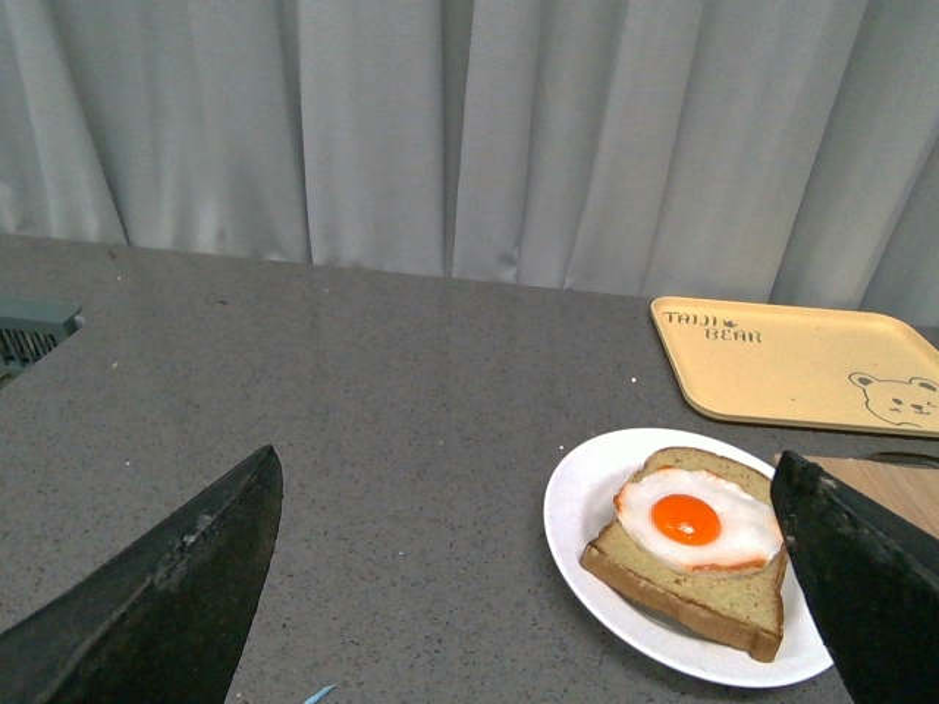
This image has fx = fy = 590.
Going by the picture from the wrist, should the gripper shift up or shift down to point at the plate near (580, 514)?
=> Down
Tell me if the plate near (580, 514) is further right than the fingers. Reply YES or NO.
=> YES
How far ahead along the tool axis is the plate near (580, 514) from the TCP? Give it in centimetres. A rough figure will do.
=> 22 cm
